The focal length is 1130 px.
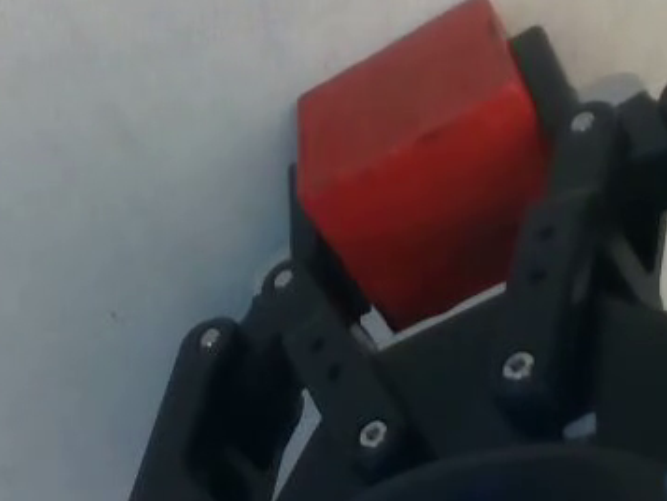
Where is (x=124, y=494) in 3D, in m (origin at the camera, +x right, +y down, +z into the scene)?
(-0.060, 0.070, 0.322)

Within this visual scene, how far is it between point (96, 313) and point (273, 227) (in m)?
0.05

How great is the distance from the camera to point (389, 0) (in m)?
0.26

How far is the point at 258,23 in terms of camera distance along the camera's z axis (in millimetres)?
257

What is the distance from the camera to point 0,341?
0.29 metres

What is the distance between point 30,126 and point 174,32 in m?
0.04

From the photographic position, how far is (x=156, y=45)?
25.8cm

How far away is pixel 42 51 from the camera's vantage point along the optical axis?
0.26 metres

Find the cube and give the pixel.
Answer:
[419, 150]

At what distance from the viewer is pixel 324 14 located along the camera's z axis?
257mm

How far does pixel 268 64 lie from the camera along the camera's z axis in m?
0.26

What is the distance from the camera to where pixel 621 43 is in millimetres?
265

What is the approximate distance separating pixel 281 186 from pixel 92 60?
2.09 inches

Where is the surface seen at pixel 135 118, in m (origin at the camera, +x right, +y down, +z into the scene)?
(-0.046, -0.031, 0.267)

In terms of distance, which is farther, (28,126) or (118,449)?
(118,449)

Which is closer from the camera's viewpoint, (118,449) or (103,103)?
(103,103)
